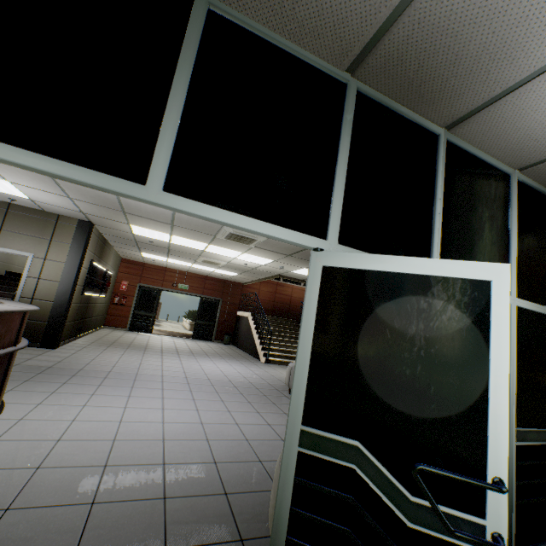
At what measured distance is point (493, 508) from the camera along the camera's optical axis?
1.21 meters

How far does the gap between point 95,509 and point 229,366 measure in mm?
6286

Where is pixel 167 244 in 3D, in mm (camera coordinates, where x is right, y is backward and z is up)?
(-3232, -8375, 877)

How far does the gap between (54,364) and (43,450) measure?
3.53 metres

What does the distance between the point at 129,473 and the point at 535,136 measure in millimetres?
4438

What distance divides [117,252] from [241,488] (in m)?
11.4

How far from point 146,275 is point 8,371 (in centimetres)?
1069

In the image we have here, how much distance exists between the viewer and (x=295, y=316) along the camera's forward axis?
1602 cm

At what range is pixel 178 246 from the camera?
8.48 m

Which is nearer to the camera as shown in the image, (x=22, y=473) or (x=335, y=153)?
(x=335, y=153)

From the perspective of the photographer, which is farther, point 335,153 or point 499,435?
point 335,153

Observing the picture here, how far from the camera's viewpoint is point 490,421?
1274 mm

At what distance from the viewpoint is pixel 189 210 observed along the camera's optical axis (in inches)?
56.1

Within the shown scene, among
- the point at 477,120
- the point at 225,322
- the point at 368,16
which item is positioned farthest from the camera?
the point at 225,322

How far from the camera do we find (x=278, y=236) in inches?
63.1

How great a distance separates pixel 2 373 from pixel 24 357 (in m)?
3.37

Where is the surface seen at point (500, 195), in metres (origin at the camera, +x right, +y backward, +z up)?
(2.12, -2.54, 0.72)

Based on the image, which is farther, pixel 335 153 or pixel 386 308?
pixel 335 153

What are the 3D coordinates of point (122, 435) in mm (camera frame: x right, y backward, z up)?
(-1681, -3047, -1814)

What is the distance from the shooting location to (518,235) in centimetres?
259

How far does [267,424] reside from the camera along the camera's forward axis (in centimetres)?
407

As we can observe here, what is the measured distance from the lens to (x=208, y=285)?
563 inches

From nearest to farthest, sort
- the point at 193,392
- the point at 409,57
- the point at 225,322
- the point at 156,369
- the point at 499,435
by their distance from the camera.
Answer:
1. the point at 499,435
2. the point at 409,57
3. the point at 193,392
4. the point at 156,369
5. the point at 225,322
